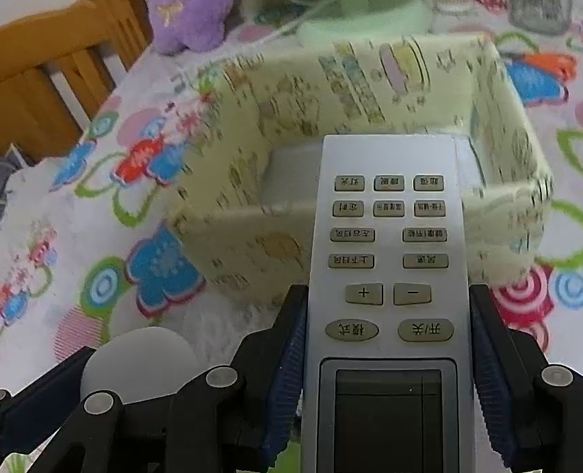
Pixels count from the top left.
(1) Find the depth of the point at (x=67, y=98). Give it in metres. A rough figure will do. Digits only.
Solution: 0.79
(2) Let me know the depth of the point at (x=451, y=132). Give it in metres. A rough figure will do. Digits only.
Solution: 0.31
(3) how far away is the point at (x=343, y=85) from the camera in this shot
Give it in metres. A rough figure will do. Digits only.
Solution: 0.30
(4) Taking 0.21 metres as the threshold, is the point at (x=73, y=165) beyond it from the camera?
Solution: Yep
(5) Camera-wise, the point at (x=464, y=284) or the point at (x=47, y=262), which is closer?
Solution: point at (x=464, y=284)
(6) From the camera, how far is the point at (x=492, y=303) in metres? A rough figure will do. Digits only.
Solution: 0.10
